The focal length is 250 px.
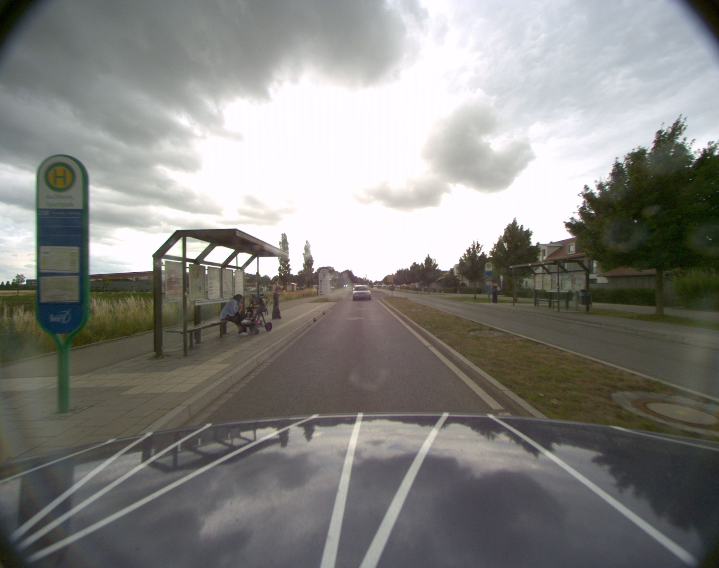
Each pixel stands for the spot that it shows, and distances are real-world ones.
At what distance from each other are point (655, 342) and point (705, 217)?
15.1 ft

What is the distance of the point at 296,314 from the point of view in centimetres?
1343

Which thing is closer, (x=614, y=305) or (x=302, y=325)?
(x=302, y=325)

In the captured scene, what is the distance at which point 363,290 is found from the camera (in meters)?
27.6

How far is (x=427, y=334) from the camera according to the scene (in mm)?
7591

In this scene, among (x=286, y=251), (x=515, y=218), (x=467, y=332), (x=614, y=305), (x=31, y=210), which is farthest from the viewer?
(x=286, y=251)

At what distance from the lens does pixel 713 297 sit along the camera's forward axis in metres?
12.4

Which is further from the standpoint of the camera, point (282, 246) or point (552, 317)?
point (282, 246)

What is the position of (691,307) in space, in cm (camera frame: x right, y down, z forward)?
(1708, 110, 1304)

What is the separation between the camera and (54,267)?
277 cm

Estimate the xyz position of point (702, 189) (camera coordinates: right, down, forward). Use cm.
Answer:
(1018, -290, 752)

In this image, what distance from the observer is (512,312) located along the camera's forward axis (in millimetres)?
13472

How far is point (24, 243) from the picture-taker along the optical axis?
8.99 ft

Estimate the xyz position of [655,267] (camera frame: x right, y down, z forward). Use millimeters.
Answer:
(10857, -708, 9309)

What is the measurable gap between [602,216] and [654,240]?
2.54 m

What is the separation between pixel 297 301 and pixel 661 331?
22738 millimetres

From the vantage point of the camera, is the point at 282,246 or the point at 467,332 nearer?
the point at 467,332

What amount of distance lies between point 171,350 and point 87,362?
149 centimetres

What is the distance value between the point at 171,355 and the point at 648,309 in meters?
22.0

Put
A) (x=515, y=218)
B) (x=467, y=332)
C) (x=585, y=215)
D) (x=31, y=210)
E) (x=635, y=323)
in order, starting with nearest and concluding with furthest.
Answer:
(x=31, y=210)
(x=467, y=332)
(x=635, y=323)
(x=585, y=215)
(x=515, y=218)

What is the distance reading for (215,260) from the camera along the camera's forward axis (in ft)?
22.4

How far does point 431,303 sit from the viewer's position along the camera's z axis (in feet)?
66.3

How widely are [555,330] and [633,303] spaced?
13.9 meters
